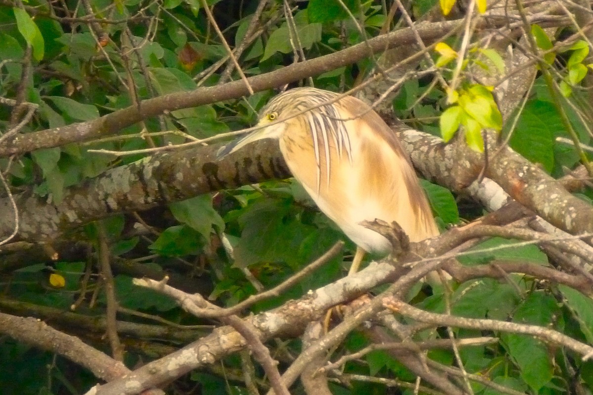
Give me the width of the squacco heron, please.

0.13 meters

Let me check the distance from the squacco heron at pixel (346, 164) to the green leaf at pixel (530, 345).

0.33 meters

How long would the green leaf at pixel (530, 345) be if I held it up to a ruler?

0.11 meters

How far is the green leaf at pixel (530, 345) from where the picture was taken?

1.27 meters

